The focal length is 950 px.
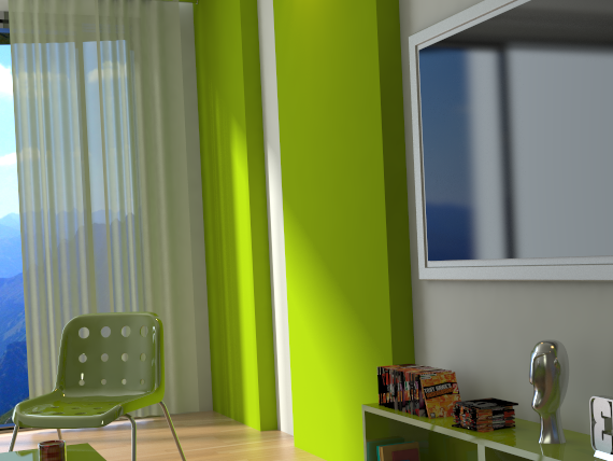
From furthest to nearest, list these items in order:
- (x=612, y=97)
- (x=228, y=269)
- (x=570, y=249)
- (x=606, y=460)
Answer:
(x=228, y=269) → (x=570, y=249) → (x=612, y=97) → (x=606, y=460)

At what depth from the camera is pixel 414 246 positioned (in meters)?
3.78

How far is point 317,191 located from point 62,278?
6.52 ft

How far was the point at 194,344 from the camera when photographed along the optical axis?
5.86 meters

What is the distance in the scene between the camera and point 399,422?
3.65 metres

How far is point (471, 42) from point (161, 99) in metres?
2.93

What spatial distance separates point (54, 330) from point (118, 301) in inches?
16.6

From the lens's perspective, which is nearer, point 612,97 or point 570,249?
point 612,97

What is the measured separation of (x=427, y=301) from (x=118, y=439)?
2261 millimetres

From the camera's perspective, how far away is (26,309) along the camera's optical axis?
5.52 metres

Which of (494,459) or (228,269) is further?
(228,269)

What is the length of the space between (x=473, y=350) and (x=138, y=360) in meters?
1.35

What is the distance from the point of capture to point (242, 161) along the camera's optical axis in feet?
17.5

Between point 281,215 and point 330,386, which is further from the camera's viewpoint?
point 281,215

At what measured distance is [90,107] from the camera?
571cm

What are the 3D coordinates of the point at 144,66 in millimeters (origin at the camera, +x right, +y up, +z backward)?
(-987, 997, -5850)

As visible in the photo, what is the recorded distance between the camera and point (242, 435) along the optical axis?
16.8 ft

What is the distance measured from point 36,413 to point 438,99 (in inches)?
75.0

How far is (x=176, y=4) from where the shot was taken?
5922 mm

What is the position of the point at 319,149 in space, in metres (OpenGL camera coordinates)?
(0.06, 0.37, -4.35)

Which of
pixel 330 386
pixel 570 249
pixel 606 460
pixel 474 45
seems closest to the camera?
pixel 606 460

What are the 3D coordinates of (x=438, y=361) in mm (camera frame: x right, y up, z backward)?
(504, -500, -3636)

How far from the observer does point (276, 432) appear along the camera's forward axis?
5.17m
